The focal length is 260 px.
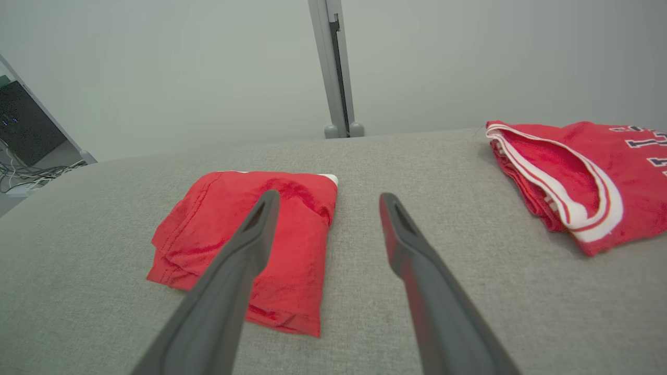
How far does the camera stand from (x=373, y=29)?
21.64 inches

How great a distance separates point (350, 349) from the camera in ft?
0.59

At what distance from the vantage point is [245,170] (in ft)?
1.26

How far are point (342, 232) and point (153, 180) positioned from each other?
1.148 feet

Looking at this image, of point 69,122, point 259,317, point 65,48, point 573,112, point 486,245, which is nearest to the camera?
point 259,317

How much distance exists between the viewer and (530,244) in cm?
22.0

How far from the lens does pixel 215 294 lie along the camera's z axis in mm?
63

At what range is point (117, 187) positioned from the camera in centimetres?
42.3

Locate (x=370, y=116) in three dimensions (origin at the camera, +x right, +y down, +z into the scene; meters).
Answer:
(0.101, -0.182, 0.681)

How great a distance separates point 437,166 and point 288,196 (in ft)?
0.63

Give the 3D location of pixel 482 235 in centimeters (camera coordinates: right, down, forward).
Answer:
(13.8, 4.7, 23.3)

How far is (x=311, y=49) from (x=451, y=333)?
2.107ft

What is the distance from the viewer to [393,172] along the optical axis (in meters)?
0.32

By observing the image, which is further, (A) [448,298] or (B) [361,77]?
(B) [361,77]

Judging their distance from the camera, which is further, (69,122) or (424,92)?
(69,122)

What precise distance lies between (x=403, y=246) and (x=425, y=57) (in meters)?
0.60

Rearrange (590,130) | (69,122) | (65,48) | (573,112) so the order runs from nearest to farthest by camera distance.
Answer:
(590,130), (573,112), (65,48), (69,122)

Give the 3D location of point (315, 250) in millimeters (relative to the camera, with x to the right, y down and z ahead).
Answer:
(-14, 54, 209)

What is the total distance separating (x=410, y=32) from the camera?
54.0 centimetres

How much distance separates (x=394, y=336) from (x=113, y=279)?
28.9cm

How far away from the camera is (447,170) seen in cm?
31.3

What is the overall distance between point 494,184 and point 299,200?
0.22m
